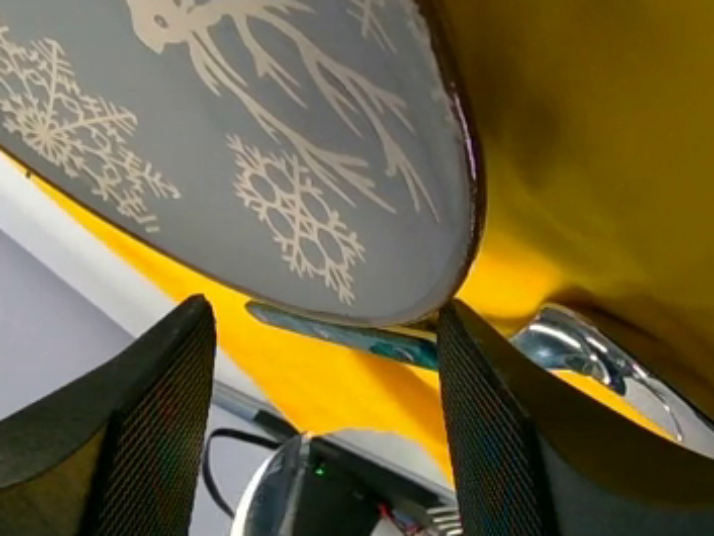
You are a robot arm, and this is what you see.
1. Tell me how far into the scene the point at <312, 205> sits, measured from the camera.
The point at <312, 205> sits about 6.4 inches away.
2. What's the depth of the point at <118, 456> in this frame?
Roughly 3.3 inches from the viewpoint.
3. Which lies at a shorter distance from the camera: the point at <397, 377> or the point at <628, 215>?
That's the point at <628, 215>.
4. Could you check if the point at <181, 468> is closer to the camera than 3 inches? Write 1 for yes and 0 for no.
0
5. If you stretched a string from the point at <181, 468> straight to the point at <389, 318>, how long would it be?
It's about 2.3 inches.
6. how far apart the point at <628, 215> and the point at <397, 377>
I get 6.2 inches.
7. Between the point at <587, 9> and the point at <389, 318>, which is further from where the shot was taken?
Looks like the point at <389, 318>.
